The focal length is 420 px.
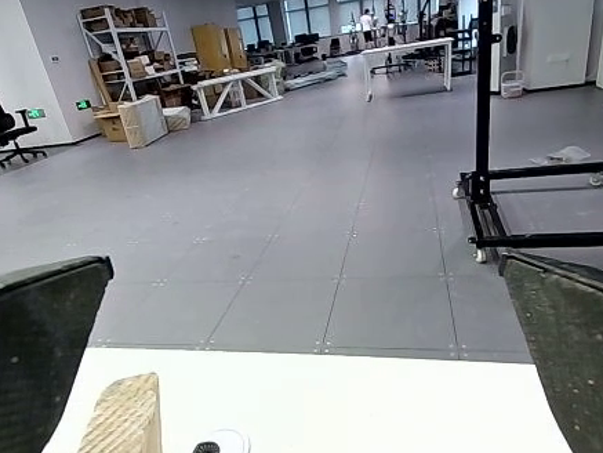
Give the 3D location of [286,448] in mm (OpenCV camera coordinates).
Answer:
(-14, 199, 369)

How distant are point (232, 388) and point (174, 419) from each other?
0.212ft

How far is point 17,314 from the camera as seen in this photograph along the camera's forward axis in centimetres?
6.6

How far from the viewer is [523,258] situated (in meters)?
0.09

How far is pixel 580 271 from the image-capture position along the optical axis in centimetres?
7.1

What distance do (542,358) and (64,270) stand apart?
0.10m

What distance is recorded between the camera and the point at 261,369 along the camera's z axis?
1.525 ft

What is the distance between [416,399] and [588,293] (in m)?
0.37

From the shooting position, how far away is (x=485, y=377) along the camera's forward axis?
0.41m

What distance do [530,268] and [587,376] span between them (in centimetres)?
2.3

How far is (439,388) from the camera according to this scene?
0.41 m

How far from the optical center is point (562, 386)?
76mm

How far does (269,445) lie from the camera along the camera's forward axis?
0.37 metres

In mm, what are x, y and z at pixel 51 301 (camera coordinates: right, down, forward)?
(-46, 14, 76)

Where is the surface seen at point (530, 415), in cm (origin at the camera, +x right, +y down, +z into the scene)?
(20.0, 16.6, 36.5)

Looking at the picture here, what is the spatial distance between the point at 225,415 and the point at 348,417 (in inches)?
4.86

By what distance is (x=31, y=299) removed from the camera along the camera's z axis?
69 mm
